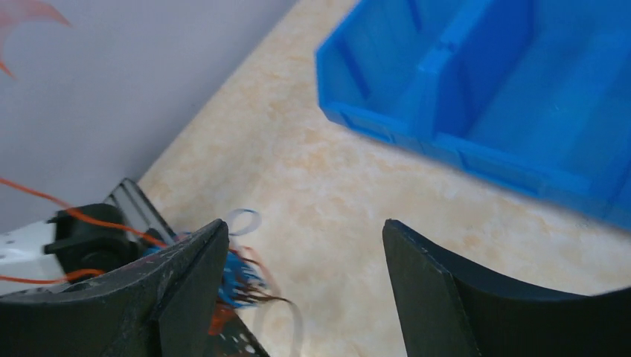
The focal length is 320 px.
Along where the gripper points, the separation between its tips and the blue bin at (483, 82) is 212 millimeters.
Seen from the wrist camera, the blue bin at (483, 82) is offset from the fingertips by 179 millimeters right.
